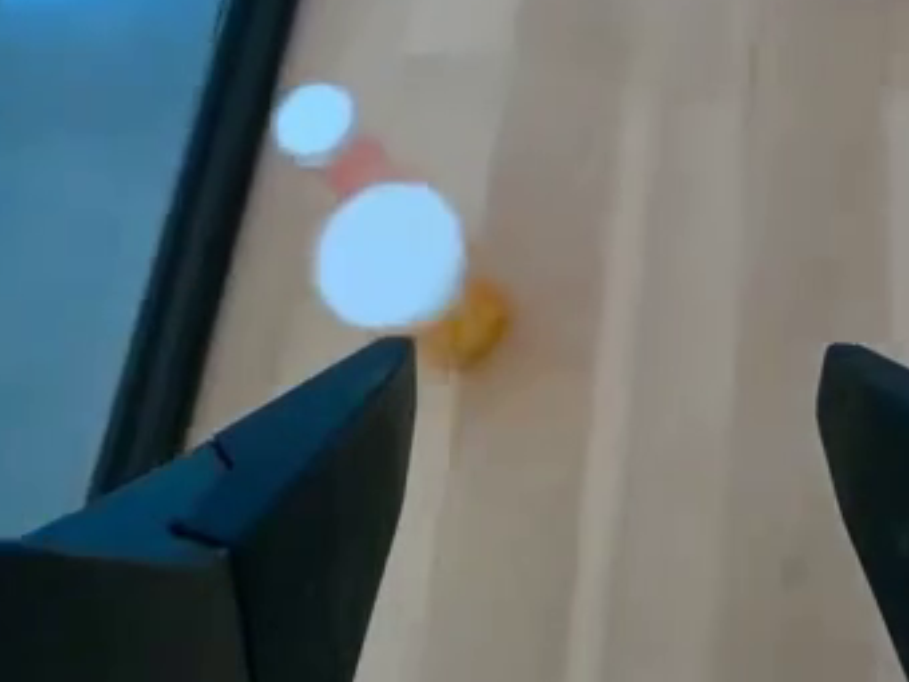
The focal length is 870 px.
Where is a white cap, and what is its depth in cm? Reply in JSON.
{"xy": [388, 247], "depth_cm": 25.0}
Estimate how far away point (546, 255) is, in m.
0.311
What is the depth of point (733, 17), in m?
0.332
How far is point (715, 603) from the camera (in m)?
0.258
